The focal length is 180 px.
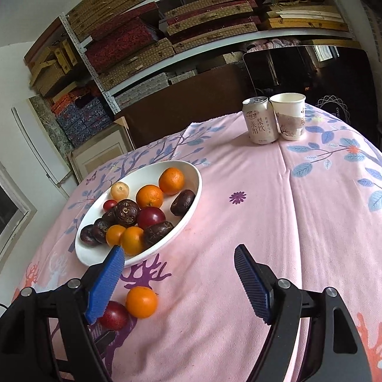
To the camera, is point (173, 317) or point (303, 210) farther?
point (303, 210)

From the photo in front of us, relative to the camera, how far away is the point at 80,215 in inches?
16.91

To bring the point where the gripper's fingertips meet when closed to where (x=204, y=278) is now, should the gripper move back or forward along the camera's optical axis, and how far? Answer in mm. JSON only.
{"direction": "forward", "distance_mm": 56}

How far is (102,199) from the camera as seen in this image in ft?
1.228

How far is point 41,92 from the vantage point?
0.997 meters

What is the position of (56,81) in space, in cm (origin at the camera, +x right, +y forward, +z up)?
(-108.2, 97.1, 92.3)

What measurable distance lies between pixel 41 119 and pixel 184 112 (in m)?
1.233

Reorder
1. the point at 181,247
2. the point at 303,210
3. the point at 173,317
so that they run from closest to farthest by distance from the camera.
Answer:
1. the point at 173,317
2. the point at 303,210
3. the point at 181,247

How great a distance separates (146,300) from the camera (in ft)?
0.522

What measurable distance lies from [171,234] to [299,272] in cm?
14.8

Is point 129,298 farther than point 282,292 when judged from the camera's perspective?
Yes

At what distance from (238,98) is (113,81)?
0.815 m

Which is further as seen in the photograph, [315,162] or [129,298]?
[315,162]

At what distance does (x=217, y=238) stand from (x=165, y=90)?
1.068m

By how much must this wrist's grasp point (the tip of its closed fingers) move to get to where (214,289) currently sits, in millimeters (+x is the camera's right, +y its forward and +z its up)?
(32, 41, -60)

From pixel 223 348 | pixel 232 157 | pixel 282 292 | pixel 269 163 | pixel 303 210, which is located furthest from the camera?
pixel 232 157

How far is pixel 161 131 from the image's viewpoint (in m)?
1.150

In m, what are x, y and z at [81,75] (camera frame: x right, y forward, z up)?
(-0.954, 1.167, 1.067)

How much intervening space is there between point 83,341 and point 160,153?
0.491m

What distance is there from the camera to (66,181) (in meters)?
1.308

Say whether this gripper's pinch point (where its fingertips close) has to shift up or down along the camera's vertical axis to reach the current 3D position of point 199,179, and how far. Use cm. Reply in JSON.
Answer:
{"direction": "up", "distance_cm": 6.0}

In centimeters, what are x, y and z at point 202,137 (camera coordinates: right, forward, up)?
(3.2, 47.1, 14.3)

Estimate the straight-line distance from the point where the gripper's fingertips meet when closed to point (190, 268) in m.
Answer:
0.087

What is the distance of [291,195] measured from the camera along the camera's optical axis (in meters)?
0.219

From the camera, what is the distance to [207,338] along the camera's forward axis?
12.8 cm

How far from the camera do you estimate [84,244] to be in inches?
10.88

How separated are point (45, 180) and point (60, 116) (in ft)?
1.930
